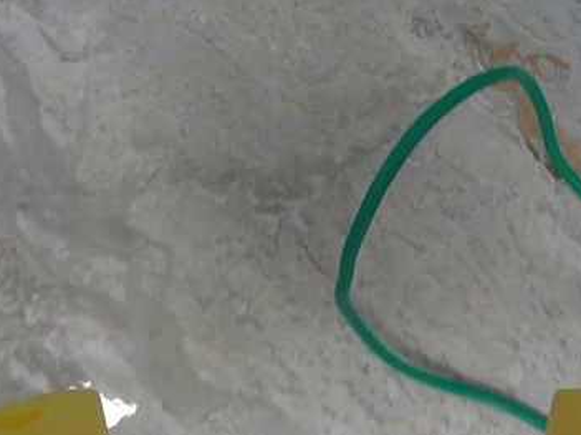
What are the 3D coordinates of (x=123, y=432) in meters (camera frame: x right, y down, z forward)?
(-0.041, 0.053, 0.163)

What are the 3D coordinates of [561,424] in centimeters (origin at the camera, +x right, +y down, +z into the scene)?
(3.7, 2.8, 8.9)

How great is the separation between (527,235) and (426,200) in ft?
0.088

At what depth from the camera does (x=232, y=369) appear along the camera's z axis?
0.162 meters

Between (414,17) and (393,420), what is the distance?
0.101 m

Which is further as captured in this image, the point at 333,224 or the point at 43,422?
the point at 333,224

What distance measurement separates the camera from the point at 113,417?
0.535 ft

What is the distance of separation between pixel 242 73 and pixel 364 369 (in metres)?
0.079

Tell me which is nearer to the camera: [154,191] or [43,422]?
[43,422]

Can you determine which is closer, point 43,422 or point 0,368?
point 43,422

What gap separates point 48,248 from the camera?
162mm

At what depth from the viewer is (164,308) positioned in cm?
16.2

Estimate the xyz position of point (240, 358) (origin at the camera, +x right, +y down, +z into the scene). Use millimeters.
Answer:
(-12, 34, 162)

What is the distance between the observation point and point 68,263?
162mm

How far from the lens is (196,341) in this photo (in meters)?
0.162

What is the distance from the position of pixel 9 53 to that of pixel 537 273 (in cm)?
14.2

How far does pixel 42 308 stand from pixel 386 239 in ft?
0.283

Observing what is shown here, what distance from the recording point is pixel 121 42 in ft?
0.526

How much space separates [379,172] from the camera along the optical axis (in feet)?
0.527

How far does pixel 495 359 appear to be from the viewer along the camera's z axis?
0.162 metres
